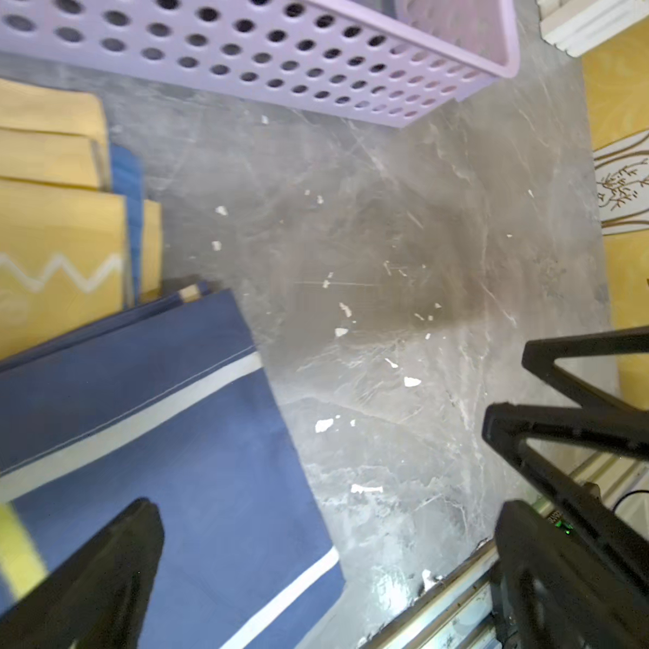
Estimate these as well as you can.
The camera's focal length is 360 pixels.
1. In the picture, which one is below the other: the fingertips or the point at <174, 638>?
the point at <174, 638>
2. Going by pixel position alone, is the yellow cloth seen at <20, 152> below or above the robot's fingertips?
above
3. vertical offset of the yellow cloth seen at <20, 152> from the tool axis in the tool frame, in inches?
up: 3.1 inches
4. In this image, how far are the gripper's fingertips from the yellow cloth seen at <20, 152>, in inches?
6.4 inches
